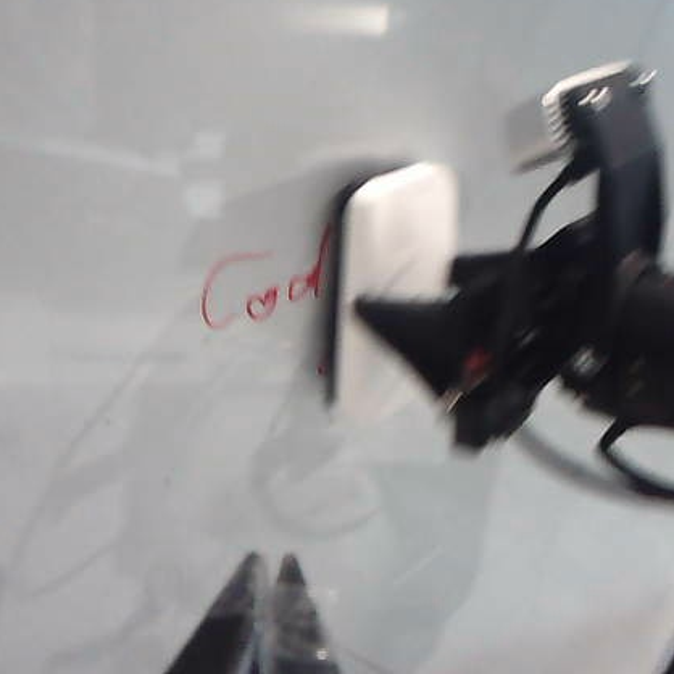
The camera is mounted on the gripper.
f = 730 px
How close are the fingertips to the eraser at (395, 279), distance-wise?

26.5 cm

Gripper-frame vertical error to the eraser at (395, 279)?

down: 8.9 cm

